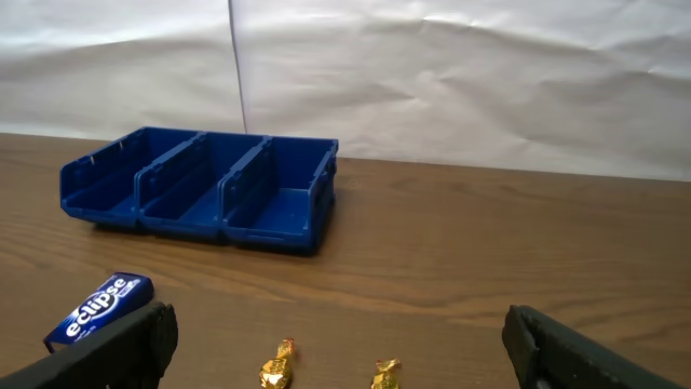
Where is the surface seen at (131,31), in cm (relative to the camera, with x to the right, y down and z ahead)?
(-33.6, -26.2, 55.4)

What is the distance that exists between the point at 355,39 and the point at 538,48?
248mm

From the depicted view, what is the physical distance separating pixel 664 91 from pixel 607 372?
1.940 feet

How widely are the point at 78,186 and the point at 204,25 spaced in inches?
11.47

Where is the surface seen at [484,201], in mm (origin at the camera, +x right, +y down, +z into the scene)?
(197, 5, 494)

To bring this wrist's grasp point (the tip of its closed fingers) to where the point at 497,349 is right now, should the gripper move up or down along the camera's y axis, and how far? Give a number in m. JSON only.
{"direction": "down", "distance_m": 0.094}

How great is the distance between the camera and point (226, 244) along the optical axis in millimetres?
408

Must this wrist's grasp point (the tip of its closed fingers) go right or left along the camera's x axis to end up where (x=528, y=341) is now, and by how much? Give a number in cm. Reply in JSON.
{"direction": "right", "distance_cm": 4.6}

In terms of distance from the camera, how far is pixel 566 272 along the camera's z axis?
368 mm

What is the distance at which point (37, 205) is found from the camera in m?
0.483

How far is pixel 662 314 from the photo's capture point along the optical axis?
12.61 inches

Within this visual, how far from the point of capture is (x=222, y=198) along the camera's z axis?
0.367 metres

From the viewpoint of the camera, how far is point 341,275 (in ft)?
1.200

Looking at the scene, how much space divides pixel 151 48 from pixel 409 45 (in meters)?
0.405

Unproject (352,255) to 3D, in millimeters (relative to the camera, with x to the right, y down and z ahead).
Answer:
(10, 64, 392)

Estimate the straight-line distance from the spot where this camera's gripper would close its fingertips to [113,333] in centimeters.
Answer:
5.5

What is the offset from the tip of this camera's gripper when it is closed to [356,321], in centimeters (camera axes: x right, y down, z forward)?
(1.1, 7.9, 21.4)

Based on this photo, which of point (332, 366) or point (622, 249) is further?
point (622, 249)

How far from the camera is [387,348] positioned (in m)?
0.289

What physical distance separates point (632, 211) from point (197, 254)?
1.836ft

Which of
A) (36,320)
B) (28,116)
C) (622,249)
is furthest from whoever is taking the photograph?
(28,116)

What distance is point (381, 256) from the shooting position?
392 mm

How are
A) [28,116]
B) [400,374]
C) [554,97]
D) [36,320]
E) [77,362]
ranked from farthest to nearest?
[28,116] > [554,97] > [36,320] > [400,374] > [77,362]

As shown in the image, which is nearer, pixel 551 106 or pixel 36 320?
pixel 36 320

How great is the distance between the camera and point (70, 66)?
1.989 ft

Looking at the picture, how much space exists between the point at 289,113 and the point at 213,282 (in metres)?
0.314

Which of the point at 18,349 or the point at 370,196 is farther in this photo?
the point at 370,196
